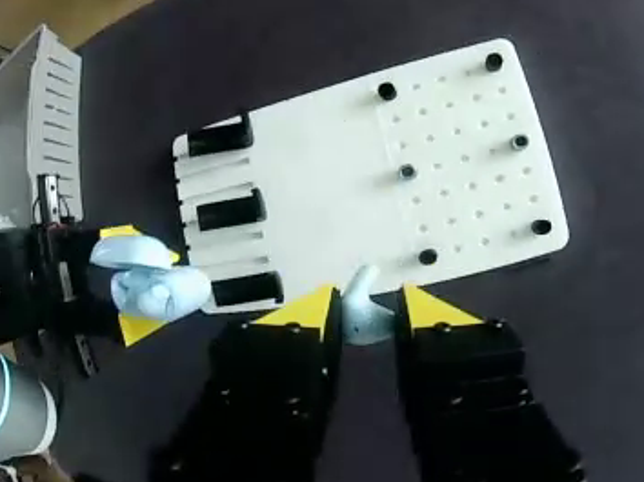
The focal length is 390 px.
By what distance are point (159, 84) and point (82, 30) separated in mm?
1790

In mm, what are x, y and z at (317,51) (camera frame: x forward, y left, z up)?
(283, 7, 151)

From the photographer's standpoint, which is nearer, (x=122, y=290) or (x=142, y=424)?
(x=122, y=290)

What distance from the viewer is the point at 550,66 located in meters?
0.223

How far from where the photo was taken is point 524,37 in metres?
0.227

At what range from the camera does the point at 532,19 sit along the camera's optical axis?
8.80 inches

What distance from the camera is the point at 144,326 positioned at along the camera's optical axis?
198mm

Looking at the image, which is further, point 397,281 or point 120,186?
point 120,186

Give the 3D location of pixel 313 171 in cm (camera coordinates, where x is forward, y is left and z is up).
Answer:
(28.4, 0.6, 5.1)

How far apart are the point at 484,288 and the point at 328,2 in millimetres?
261

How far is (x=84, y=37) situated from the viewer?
146.9 centimetres

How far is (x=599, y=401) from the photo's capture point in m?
0.231

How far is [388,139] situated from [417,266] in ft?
0.305

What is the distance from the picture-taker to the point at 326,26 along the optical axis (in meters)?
0.279

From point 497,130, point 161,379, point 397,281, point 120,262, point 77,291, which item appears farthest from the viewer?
point 161,379

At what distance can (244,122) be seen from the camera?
10.35 inches

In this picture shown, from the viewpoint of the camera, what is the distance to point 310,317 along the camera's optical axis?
0.098m

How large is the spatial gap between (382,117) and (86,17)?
6.660 ft

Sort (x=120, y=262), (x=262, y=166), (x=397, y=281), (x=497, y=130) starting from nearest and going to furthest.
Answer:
(x=120, y=262), (x=497, y=130), (x=397, y=281), (x=262, y=166)

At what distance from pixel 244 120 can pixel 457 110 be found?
0.499 feet

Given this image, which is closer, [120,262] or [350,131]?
[120,262]

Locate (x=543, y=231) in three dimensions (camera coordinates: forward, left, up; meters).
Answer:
(0.227, -0.145, 0.000)

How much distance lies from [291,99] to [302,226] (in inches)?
3.92
